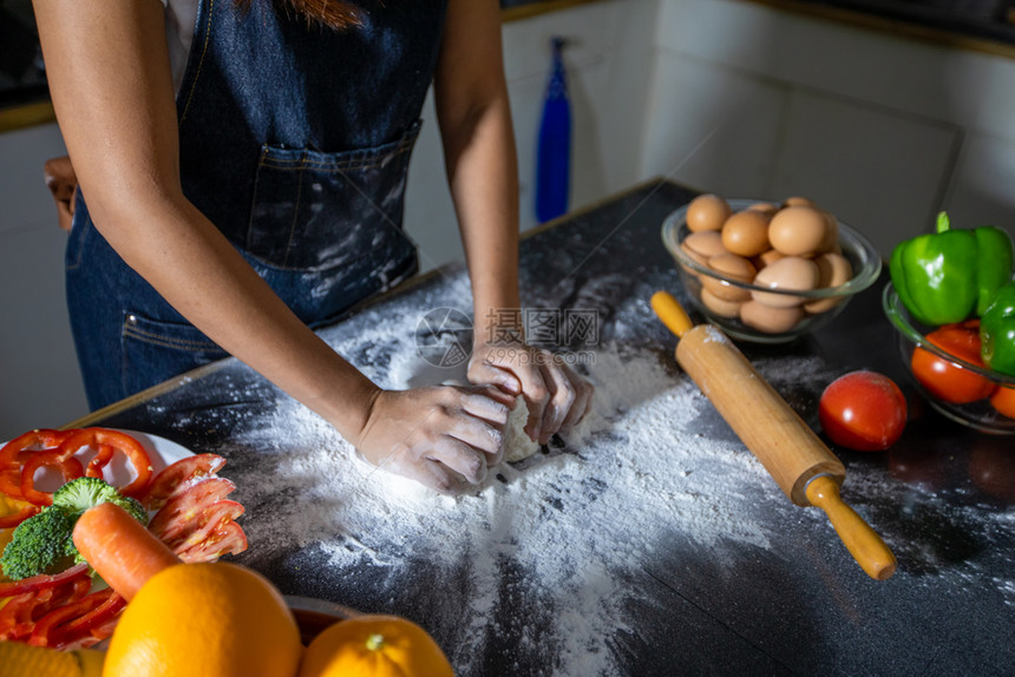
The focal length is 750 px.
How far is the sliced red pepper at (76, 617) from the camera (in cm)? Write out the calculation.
Edges: (30, 644), (123, 602)
Actual span ≈ 8.6 cm
Apparent span = √((123 - 30)² + (644 - 602)²) = 102 px
Depth = focal length · actual span / apparent span = 750 · 8.6 / 102 = 63.2 cm
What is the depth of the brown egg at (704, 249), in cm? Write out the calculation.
Edges: (681, 247), (724, 247)
Actual span ≈ 6.0 cm
Apparent span = 724 - 681 = 43 px
Depth = focal length · actual span / apparent span = 750 · 6.0 / 43 = 104.7 cm
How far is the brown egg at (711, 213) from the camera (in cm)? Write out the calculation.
Edges: (685, 213), (732, 213)
Actual span ≈ 6.8 cm
Apparent span = 732 - 685 = 47 px
Depth = focal length · actual span / apparent span = 750 · 6.8 / 47 = 108.5 cm
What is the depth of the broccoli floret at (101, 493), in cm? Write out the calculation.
Edges: (52, 495), (146, 510)
Actual span ≈ 8.9 cm
Apparent span = √((146 - 52)² + (510 - 495)²) = 95 px
Depth = focal length · actual span / apparent span = 750 · 8.9 / 95 = 70.3 cm
